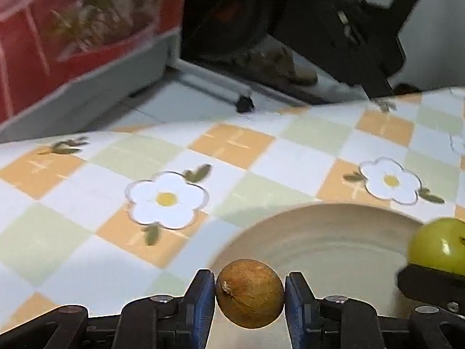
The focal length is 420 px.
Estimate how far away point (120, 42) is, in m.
0.986
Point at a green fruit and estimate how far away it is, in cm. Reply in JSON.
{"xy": [448, 244], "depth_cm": 19.9}
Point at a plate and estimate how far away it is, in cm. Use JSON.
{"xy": [349, 249], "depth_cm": 26.3}
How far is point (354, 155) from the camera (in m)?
0.356
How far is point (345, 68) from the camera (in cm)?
113.6
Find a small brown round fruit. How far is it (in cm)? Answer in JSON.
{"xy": [248, 287], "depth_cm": 14.5}
